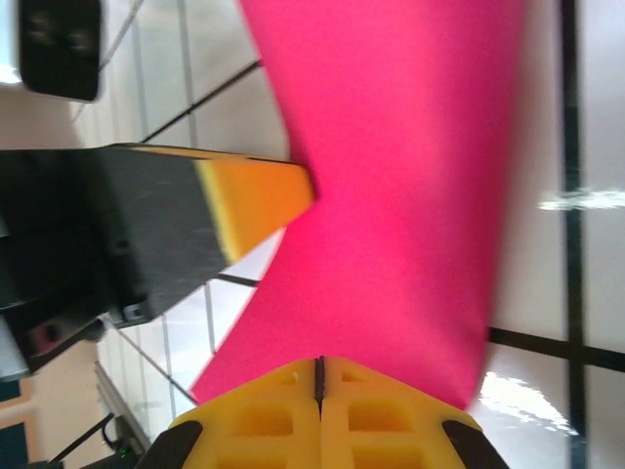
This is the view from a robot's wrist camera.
**Question:** Measure the straight-line distance from the spot at pixel (435,30) to the spot at pixel (228,146). [mm] Say it as you would aloud.
**Answer:** one hundred twenty-four millimetres

**Question:** Which has the larger depth value, the spot at pixel (435,30) or the spot at pixel (85,127)?
**Answer:** the spot at pixel (85,127)

**Question:** The spot at pixel (182,98) closer than 400 millimetres to the lens? Reply YES or NO.
**Answer:** YES

**Question:** Could you estimate how far the spot at pixel (228,146) is from the camera in mm? Say it as you would aloud.
**Answer:** one hundred ninety-nine millimetres

**Question:** How far is the spot at pixel (529,169) to the spot at pixel (142,409) in mm? Say it as you would aloud.
**Answer:** four hundred seventy millimetres

**Question:** What's the distance from my viewpoint to the spot at pixel (461,353) in mm? Say it as you would aloud.
**Answer:** one hundred four millimetres

**Question:** Is the distance from the camera to the spot at pixel (142,409) greater than the distance to the spot at pixel (529,169)? Reply YES or NO.
**Answer:** YES

